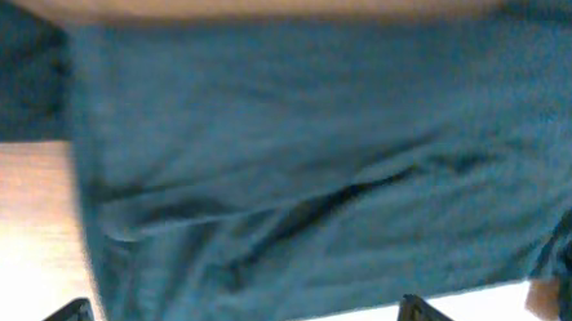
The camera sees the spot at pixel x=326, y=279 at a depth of 39cm.
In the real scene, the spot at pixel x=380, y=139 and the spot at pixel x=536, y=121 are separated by 16cm, point to point.
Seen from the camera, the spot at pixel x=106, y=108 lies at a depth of 33cm.
